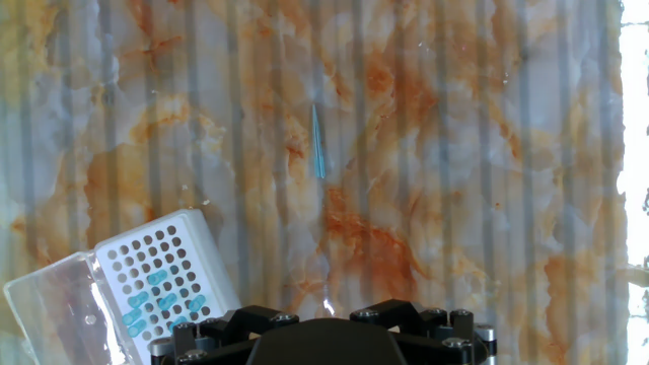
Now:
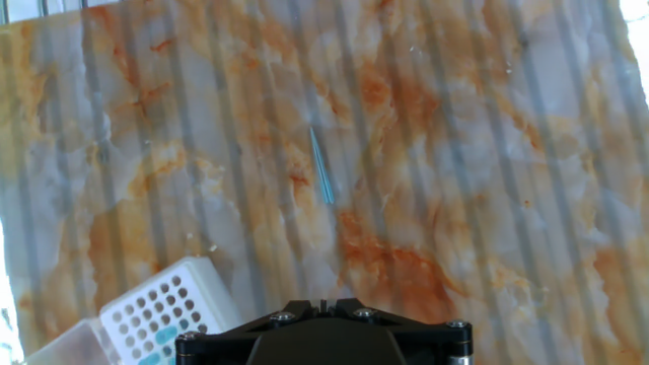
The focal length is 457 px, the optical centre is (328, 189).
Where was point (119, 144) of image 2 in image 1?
[125, 89]
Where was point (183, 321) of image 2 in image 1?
[173, 267]
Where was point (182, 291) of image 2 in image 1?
[175, 240]
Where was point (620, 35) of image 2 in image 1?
[612, 66]
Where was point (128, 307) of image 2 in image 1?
[123, 247]
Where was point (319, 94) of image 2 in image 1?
[326, 74]
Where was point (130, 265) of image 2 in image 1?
[124, 206]
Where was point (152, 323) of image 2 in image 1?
[145, 265]
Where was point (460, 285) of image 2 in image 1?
[425, 268]
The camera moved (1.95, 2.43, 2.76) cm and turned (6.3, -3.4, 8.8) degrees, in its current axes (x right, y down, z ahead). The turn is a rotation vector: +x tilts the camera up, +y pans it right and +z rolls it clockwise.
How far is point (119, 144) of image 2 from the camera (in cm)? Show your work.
In image 1: (125, 89)
Lens distortion: small
Without the rotation = (125, 89) rotated by (-6.3, 3.4, -8.8) degrees = (151, 171)
Disparity in x = 151 - 119 = 32 px
Pixels from centre = 151 - 328 = -177 px
Depth = (focal length * move right - pixels from centre * move ahead) / disparity = (457 * 1.95 - (-177) * 2.76) / 32 = (891.15 - (-488.52)) / 32 = 1379.67 / 32 = 43.1 cm
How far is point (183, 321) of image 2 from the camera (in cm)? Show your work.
In image 1: (173, 267)
Lens distortion: small
Without the rotation = (173, 267) rotated by (-6.3, 3.4, -8.8) degrees = (216, 339)
Disparity in x = 216 - 183 = 33 px
Pixels from centre = 216 - 328 = -112 px
Depth = (focal length * move right - pixels from centre * move ahead) / disparity = (457 * 1.95 - (-112) * 2.76) / 33 = (891.15 - (-309.12)) / 33 = 1200.27 / 33 = 36.4 cm
